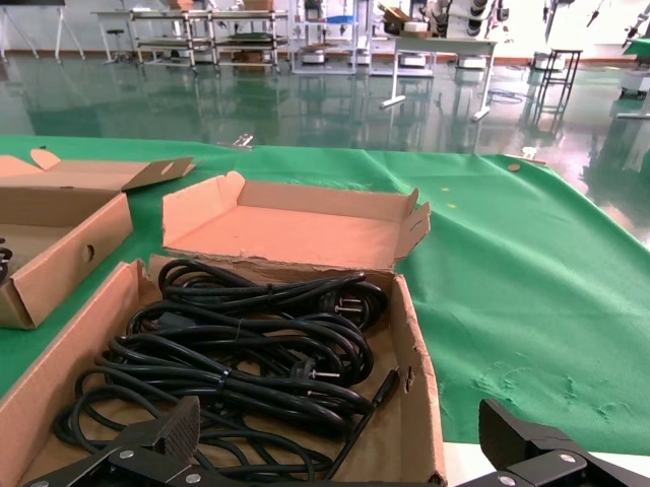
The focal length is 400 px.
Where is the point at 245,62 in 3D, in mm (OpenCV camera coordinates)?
(-885, -1985, 4289)

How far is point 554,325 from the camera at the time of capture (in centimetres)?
33.8

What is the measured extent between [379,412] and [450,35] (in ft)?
9.61

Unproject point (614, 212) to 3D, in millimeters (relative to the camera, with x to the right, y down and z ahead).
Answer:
(1387, -158, 1895)

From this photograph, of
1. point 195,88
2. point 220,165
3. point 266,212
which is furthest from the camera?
point 195,88

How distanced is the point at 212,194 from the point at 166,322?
21.0 centimetres

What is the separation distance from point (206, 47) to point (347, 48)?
5.175 ft

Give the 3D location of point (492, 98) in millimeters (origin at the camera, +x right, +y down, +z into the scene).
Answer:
(1436, -1275, 3439)

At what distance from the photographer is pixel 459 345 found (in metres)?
0.32

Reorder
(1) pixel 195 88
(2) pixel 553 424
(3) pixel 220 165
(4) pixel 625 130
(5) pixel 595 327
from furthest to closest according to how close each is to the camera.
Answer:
1. (1) pixel 195 88
2. (4) pixel 625 130
3. (3) pixel 220 165
4. (5) pixel 595 327
5. (2) pixel 553 424

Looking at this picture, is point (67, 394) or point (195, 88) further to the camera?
point (195, 88)

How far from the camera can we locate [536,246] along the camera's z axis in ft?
1.45

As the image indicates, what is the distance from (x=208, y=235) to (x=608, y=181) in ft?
8.14

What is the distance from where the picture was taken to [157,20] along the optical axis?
174.87 inches

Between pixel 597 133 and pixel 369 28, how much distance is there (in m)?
2.23

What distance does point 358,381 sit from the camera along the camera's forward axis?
0.915ft

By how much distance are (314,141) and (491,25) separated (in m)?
1.35

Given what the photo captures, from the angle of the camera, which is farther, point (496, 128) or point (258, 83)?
point (258, 83)

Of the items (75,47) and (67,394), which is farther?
(75,47)

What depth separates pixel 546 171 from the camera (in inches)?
23.85

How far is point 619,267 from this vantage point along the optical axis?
0.41 m

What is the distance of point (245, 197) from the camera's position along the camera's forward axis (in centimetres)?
53.8

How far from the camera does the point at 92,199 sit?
459 millimetres
